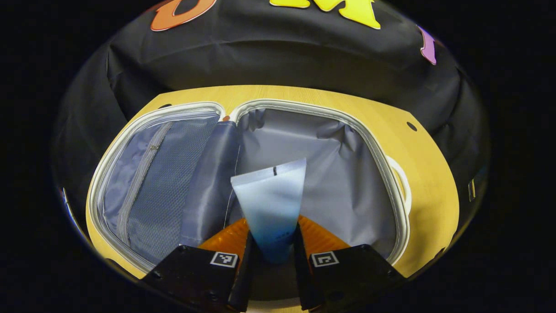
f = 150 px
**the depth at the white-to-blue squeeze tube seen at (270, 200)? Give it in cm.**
8.4 centimeters

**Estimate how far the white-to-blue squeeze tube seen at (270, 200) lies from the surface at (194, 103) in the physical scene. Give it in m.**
0.216 meters

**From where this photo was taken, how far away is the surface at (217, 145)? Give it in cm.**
14.4 centimeters

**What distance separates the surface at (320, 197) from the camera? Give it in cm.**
18.2 centimeters

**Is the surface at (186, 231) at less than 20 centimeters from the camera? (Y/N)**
Y

